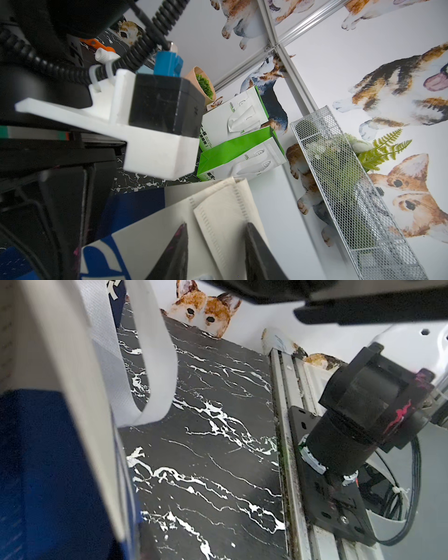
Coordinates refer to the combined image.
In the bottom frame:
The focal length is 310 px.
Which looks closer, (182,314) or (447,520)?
(447,520)

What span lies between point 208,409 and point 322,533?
186 millimetres

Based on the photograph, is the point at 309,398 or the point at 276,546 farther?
the point at 309,398

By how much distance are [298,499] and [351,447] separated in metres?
0.09

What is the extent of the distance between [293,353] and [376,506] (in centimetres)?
34.3

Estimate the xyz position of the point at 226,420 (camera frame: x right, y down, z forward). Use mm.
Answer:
(0, -1, 460)

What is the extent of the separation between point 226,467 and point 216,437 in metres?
0.04

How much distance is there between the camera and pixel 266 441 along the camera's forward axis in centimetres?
46.7

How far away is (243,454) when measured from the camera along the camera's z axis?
0.43 meters

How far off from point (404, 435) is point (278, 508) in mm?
149

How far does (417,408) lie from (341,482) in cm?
11.7

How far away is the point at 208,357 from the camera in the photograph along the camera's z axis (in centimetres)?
57.1

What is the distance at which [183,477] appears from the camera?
13.82 inches

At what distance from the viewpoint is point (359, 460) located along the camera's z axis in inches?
17.07

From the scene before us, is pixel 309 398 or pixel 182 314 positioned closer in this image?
pixel 309 398

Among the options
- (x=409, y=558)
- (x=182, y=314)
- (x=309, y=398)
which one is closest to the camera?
(x=409, y=558)

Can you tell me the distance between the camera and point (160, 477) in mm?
336

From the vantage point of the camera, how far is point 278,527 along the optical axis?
36.9cm

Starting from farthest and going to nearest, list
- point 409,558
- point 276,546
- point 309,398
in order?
1. point 309,398
2. point 409,558
3. point 276,546

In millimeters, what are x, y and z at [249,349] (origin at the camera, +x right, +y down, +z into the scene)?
(48, -141, 667)

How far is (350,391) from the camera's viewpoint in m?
0.39

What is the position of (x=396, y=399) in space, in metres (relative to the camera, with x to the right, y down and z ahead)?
(0.164, -0.023, 0.370)

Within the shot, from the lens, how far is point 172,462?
0.36 meters
